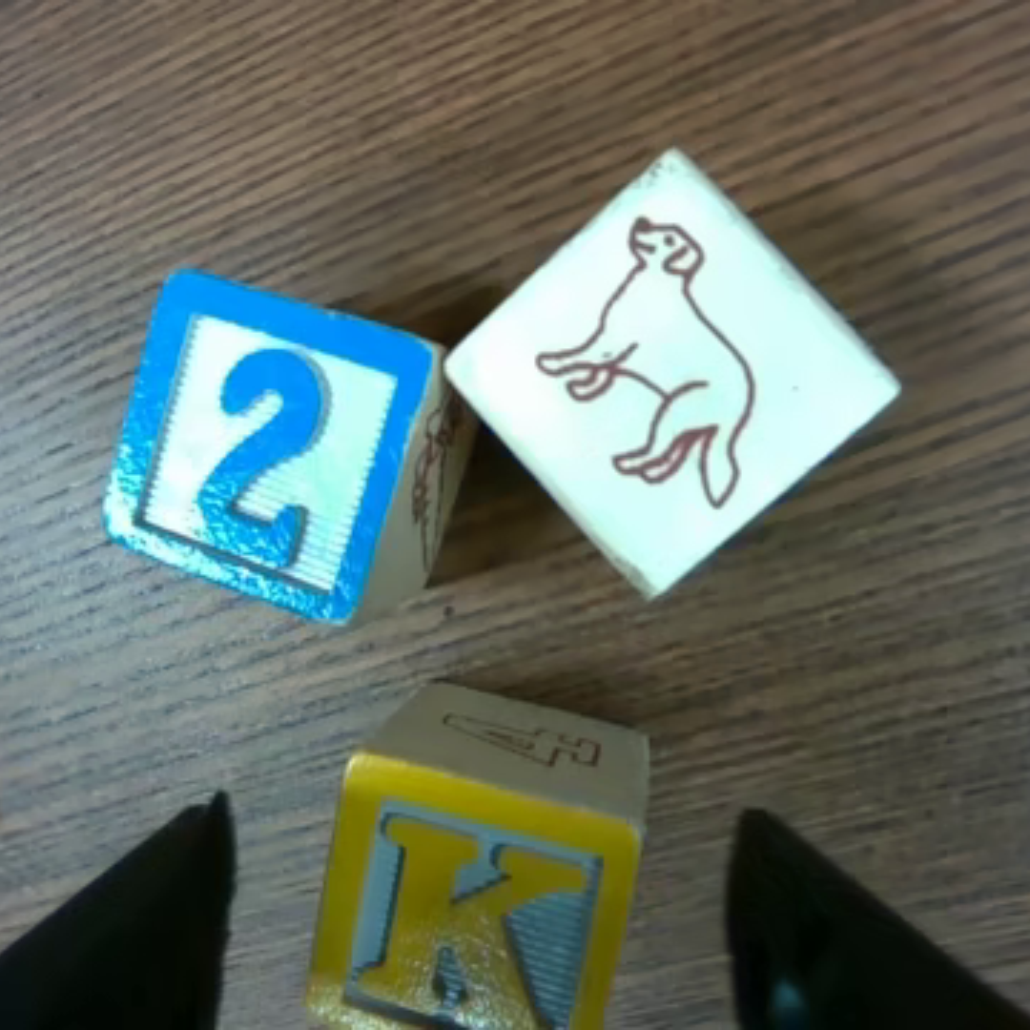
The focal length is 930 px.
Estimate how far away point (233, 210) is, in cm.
12.3
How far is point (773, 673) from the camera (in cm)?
11.1
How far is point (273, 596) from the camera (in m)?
0.09
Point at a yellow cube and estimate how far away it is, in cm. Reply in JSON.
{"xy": [484, 845], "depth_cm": 8.8}
